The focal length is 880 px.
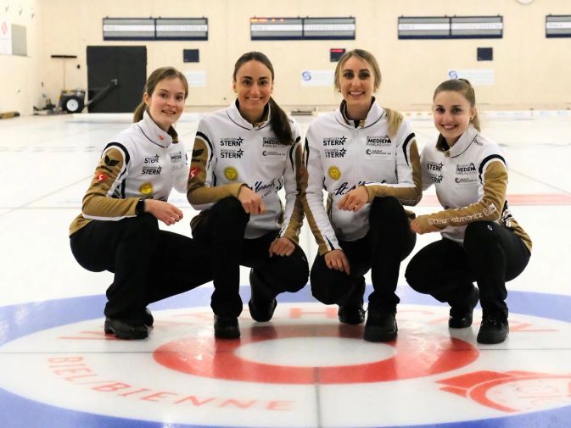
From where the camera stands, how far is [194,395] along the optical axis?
2.40m

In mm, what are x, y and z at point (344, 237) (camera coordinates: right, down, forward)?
(223, 89, 3312)

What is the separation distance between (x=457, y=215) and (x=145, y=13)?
76.3 feet

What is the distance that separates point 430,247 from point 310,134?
619 mm

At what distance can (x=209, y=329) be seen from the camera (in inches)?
125

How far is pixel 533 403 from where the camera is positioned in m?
2.28

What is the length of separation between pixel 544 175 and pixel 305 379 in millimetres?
6561

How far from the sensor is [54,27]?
2508cm

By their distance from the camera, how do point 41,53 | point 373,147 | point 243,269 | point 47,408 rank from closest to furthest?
point 47,408
point 373,147
point 243,269
point 41,53

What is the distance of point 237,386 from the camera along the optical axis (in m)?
2.48

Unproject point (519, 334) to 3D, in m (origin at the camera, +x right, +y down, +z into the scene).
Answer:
(0.81, 0.41, 3.01)

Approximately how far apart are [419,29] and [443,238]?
73.9 feet

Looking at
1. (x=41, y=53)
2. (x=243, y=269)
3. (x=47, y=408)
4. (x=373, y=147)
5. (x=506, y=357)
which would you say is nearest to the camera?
(x=47, y=408)

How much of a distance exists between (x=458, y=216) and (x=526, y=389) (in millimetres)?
790

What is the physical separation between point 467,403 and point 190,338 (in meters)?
1.10

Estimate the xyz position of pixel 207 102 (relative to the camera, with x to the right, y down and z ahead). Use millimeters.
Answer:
(-2220, -3166, 25249)

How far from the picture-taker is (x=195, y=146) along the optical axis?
3311mm

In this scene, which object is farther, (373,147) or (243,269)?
(243,269)

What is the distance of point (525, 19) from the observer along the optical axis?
2506 centimetres

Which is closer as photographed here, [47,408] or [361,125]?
[47,408]

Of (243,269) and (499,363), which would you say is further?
(243,269)

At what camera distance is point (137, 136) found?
323 cm

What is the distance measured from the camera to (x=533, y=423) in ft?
7.01
